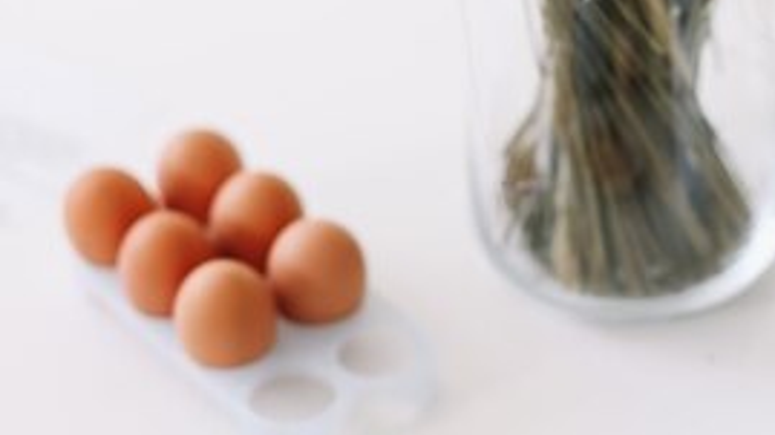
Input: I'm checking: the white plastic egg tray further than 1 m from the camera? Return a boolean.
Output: true
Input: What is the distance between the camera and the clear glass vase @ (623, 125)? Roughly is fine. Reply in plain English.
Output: From where the picture was taken, the clear glass vase @ (623, 125) is about 1.3 m away.
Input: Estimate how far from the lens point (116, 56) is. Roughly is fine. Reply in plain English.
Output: Measured from the camera, point (116, 56) is 1.6 m away.
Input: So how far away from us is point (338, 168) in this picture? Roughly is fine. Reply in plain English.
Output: From the lens, point (338, 168) is about 1.5 m away.
